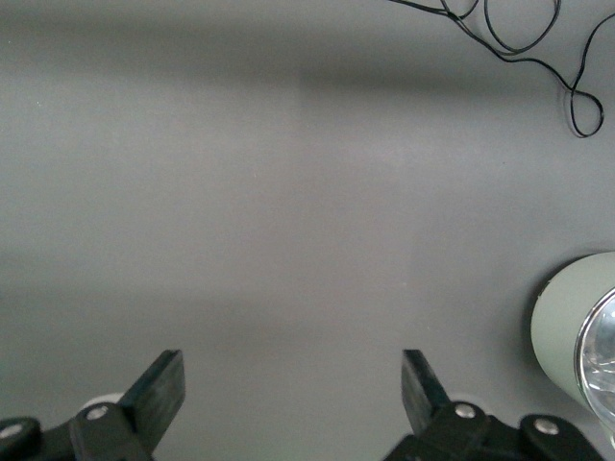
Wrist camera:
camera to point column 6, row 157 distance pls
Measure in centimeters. 64.9 cm
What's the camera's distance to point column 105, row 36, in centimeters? 61.9 cm
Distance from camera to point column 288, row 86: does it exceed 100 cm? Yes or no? no
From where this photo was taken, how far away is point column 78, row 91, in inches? 24.8 in
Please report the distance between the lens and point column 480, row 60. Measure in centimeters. 58.4 cm
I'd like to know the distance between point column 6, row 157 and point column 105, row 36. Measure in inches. 10.9 in
